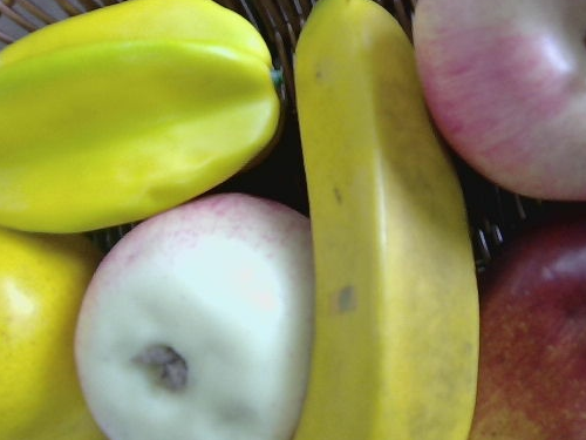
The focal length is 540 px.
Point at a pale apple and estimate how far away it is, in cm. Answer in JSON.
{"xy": [193, 336], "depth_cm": 13.3}
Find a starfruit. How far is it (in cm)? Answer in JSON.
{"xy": [131, 106], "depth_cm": 14.4}
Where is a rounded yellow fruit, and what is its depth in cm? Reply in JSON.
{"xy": [34, 276], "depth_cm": 15.0}
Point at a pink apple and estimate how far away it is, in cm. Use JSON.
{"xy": [573, 48], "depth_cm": 11.5}
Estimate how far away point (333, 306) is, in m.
0.129
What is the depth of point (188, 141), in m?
0.149
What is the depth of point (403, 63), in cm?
14.2
